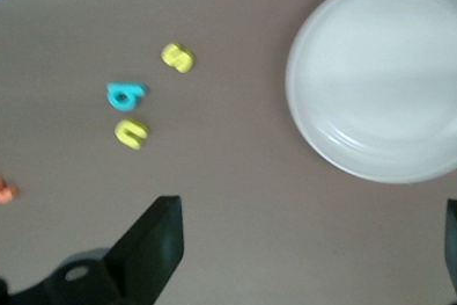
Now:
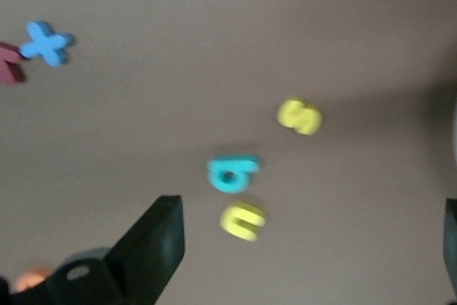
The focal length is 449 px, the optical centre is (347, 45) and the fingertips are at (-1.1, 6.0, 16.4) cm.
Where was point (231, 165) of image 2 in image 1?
[124, 88]
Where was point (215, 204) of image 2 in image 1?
[111, 118]
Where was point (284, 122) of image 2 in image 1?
[165, 60]
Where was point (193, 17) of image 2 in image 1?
out of view
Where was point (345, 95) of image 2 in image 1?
[212, 45]
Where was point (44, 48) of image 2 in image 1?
out of view
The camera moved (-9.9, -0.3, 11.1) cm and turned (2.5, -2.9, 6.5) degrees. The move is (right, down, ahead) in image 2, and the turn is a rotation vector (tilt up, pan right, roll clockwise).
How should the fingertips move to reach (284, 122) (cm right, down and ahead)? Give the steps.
Same point in image 1: (165, 60)
Lens distortion: small
Without the rotation = (165, 60) rotated by (-2.5, 2.9, -6.5) degrees = (194, 98)
Disparity in x = 194 - 284 = -90 px
Pixels from centre = 194 - 347 = -153 px
Depth = (focal length * move right - pixels from centre * move ahead) / disparity = (449 * (-9.9) - (-153) * 11.1) / (-90) = (-4445.1 - (-1698.3)) / (-90) = -2746.8 / (-90) = 30.5 cm
Right of the camera = (x - centre x) * depth / focal length = (284 - 347) * 30.5 / 449 = -4.3 cm
Down from the camera = (y - centre y) * depth / focal length = (122 - 45) * 30.5 / 449 = 5.2 cm
Offset = (right, down, depth) - fingertips = (-4.3, 5.2, 30.5) - (-1.1, 6.0, 16.4) = (-3.2, -0.8, 14.1) cm
If I closed now, would that point be between the fingertips? no
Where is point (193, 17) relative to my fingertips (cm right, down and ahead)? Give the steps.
Same point in image 1: out of view, so can't triangulate
Depth by eye ~ 28.9 cm
Right of the camera = (x - centre x) * depth / focal length = (193 - 347) * 28.9 / 449 = -9.9 cm
Down from the camera = (y - centre y) * depth / focal length = (17 - 45) * 28.9 / 449 = -1.8 cm
Offset = (right, down, depth) - fingertips = (-9.9, -1.8, 28.9) - (-1.1, 6.0, 16.4) = (-8.8, -7.8, 12.5) cm
If I closed now, would that point be between the fingertips? no
